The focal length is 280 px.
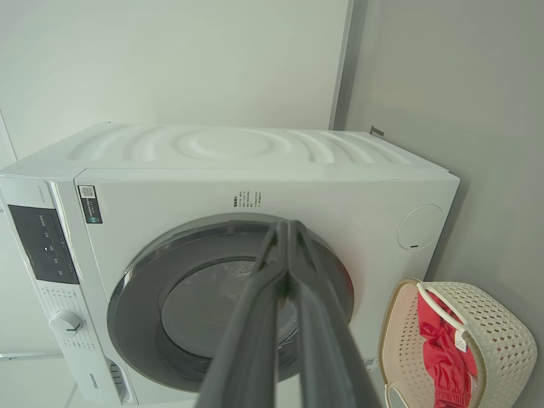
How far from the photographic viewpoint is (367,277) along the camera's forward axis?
513 mm

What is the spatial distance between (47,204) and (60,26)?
0.652 metres

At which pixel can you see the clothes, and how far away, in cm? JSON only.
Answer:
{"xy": [439, 352], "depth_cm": 44.6}

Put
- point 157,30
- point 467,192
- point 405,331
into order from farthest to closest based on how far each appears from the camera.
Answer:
1. point 157,30
2. point 405,331
3. point 467,192

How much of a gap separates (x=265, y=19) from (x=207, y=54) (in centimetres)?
19.7

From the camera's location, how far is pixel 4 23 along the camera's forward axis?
0.702 meters

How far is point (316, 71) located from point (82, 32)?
67.5 cm

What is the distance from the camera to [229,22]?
2.602 ft

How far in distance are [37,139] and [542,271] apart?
1211 millimetres

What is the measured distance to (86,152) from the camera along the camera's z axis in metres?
0.449

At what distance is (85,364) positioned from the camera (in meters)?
0.513

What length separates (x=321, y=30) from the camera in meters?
0.833

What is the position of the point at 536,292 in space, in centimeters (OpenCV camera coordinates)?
(35.6, 11.9, 35.5)

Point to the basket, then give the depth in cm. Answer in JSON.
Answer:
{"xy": [504, 334], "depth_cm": 35.2}

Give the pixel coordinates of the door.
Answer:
[136,317]

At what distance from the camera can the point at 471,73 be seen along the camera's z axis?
44.3cm

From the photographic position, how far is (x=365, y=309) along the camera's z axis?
557 millimetres

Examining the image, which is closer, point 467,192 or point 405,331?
point 467,192

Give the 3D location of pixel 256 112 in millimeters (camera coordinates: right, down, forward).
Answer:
(-50, -300, 915)

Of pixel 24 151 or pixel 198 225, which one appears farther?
pixel 24 151
